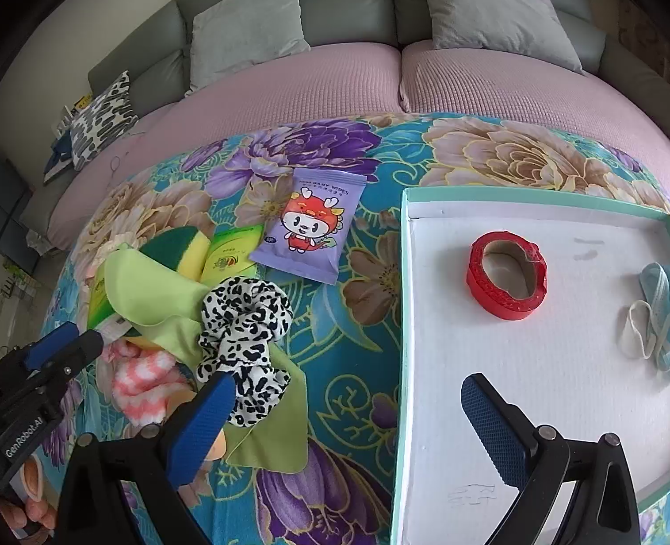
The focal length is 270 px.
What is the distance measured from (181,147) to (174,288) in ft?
1.291

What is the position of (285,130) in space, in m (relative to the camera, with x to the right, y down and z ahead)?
(-0.065, -0.183, 0.312)

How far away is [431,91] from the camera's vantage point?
33.6cm

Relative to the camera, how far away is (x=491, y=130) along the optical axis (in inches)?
9.18

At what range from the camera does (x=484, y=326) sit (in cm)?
14.3

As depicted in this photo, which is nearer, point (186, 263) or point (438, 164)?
point (186, 263)

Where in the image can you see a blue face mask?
[669, 309]

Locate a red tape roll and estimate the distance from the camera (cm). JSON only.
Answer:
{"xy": [507, 283], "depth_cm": 15.0}

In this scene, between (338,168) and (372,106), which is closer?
(338,168)

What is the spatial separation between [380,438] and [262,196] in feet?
0.736

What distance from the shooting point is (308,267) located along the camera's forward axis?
17.7cm

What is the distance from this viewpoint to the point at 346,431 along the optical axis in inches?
5.33

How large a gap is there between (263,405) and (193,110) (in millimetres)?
660

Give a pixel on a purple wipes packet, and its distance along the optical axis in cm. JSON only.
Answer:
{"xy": [310, 225], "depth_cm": 18.5}

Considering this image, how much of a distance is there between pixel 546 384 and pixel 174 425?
0.603 ft

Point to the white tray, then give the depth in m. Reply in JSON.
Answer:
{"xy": [540, 366], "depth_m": 0.120}

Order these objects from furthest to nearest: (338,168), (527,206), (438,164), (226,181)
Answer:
(226,181) > (338,168) > (438,164) > (527,206)

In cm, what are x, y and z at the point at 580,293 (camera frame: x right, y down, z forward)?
(16.8, 1.0, 13.0)

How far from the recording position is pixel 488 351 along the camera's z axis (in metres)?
0.135

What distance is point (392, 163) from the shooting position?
0.230 metres

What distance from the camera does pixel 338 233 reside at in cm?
18.6

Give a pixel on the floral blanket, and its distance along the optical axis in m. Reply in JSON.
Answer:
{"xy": [354, 335], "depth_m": 0.162}
